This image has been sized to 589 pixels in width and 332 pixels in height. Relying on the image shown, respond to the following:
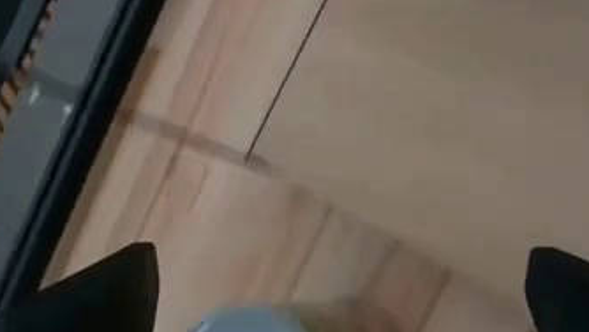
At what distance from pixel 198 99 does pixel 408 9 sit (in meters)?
0.16

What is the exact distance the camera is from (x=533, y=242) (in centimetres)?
21.9

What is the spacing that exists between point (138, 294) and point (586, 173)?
7.21 inches

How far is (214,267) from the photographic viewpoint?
0.33 m

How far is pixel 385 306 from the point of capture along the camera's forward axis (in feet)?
0.93

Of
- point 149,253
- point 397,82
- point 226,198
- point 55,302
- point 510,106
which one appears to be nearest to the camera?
point 55,302

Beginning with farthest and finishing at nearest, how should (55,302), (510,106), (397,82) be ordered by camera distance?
(397,82), (510,106), (55,302)

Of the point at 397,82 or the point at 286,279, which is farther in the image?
the point at 286,279

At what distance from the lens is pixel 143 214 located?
0.37 meters

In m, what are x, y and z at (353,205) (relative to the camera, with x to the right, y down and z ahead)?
(0.027, 0.018, 0.257)

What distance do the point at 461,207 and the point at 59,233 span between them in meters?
0.28

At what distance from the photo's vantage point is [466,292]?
266 mm

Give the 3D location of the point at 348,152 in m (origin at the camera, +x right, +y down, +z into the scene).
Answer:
(0.025, -0.006, 0.263)

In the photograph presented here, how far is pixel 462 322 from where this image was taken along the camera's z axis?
26.4 cm

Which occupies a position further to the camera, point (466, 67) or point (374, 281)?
point (374, 281)

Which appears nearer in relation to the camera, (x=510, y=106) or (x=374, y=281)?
(x=510, y=106)

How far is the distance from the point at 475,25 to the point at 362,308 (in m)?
0.15

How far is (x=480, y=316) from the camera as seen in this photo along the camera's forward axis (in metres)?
0.26

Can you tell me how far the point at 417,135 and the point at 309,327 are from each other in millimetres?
97

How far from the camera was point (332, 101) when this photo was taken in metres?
0.27

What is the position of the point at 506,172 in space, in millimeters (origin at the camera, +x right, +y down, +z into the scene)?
(86, 3, 228)

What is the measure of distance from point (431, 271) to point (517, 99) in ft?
0.31

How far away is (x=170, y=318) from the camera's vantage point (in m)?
0.34
